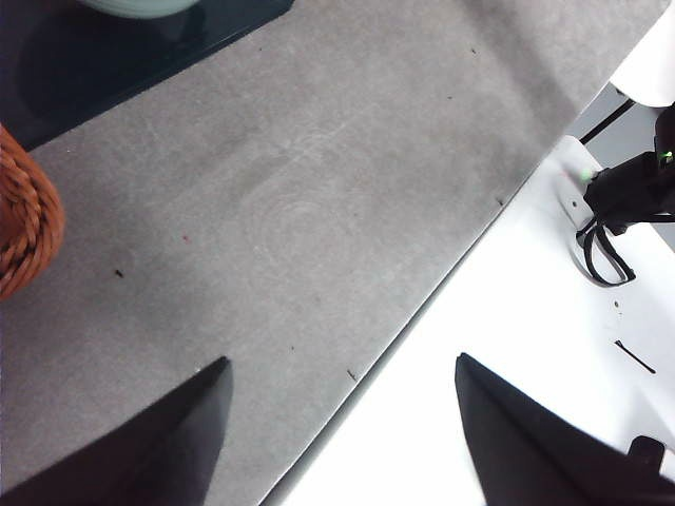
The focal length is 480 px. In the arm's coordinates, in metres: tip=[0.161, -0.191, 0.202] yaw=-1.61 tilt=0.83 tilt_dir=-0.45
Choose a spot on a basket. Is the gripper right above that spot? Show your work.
Basket: pixel (32, 210)
Spot straight below the gripper: (221, 414)
Error right in the image ≈ -0.101 m
Error up in the image ≈ 0.078 m
Image right, in the arm's axes = (cos(yaw), sin(yaw)) = (cos(-1.61), sin(-1.61)) = (-0.039, -0.999)
Image up, in the arm's axes = (-sin(yaw), cos(yaw)) = (0.999, -0.039)
Move = error right * image right + error up * image up = -0.101 * (-0.039, -0.999) + 0.078 * (0.999, -0.039) = (0.082, 0.098) m
Goal = tip + move = (0.161, -0.191) + (0.082, 0.098) = (0.243, -0.093) m
Distance to move = sqrt(0.082^2 + 0.098^2) = 0.128 m
Lined up (within 0.02 m)? 0.128 >= 0.02, so no
